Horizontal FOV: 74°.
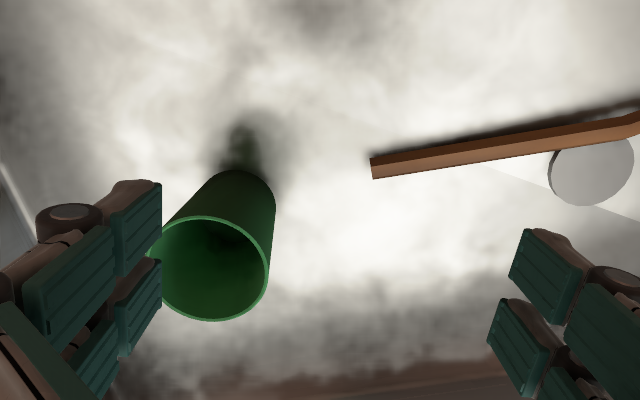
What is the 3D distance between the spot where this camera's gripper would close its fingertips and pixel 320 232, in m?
0.169

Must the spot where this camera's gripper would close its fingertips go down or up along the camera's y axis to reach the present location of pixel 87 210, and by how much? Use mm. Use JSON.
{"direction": "up", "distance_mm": 21}

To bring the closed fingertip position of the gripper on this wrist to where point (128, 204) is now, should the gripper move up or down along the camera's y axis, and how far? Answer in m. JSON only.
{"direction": "up", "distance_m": 0.022}

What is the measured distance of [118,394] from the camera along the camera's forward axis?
380 millimetres

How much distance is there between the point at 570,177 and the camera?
294 millimetres

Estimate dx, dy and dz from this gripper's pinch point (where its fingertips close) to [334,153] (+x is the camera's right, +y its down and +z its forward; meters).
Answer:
(0.004, -0.056, 0.145)

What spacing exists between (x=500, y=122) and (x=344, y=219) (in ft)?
0.415

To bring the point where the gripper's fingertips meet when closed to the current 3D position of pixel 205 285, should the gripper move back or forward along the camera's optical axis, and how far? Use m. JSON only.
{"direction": "forward", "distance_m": 0.113}

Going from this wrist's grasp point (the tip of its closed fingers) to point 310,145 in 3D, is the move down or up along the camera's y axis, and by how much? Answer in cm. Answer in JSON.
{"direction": "up", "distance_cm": 6.1}

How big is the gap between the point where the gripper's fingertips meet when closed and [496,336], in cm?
6.3

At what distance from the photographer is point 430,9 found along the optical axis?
0.258m

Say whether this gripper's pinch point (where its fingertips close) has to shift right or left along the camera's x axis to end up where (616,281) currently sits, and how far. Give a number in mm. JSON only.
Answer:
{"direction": "right", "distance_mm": 72}

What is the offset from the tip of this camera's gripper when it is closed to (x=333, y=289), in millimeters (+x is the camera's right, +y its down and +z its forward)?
(5, 48, 188)

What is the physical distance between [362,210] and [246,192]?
92 millimetres

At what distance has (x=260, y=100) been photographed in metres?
0.279

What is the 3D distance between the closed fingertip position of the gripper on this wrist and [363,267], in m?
0.185

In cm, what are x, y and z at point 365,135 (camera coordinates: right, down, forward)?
(3.1, -4.4, 28.8)

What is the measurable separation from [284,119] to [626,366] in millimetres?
230

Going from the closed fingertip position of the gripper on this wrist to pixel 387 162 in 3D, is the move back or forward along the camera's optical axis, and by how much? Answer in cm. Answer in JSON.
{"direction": "forward", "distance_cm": 13.4}

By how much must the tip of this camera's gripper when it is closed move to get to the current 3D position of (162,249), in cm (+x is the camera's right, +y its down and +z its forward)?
(-9.6, 0.5, 9.3)
